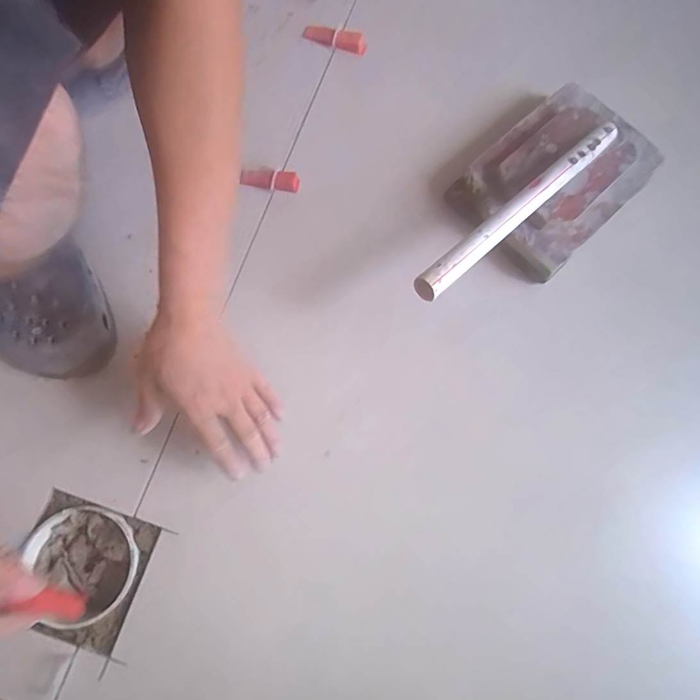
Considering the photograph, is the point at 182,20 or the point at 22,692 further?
the point at 22,692

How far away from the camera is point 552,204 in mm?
498

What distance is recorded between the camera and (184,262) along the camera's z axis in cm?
34.7

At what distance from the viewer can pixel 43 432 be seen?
48.4cm

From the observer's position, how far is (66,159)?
0.625ft

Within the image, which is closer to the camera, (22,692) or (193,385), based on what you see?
(193,385)

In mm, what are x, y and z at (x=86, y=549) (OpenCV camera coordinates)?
(-277, 209, 476)

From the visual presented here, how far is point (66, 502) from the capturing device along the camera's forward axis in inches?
18.33

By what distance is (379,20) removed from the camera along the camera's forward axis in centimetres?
85.8

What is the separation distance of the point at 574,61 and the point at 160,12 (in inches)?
25.81

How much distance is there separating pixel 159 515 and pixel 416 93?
79.8 cm

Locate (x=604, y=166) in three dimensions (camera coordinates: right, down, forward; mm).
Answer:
(295, -213, 527)

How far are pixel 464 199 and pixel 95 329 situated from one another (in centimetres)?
43.5

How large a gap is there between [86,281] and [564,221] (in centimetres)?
52.2

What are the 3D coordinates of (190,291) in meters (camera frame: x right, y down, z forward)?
(-0.125, -0.045, 0.355)

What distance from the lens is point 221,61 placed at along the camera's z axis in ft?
0.983

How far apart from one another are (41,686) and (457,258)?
0.549 meters

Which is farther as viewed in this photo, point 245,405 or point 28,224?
point 245,405

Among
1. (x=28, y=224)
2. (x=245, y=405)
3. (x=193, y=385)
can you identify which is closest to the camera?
(x=28, y=224)

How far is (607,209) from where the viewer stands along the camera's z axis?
52.2 cm

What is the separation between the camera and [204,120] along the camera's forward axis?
0.314m

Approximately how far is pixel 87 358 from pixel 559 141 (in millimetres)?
560

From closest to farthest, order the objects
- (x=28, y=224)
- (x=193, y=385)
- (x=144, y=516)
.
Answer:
1. (x=28, y=224)
2. (x=193, y=385)
3. (x=144, y=516)
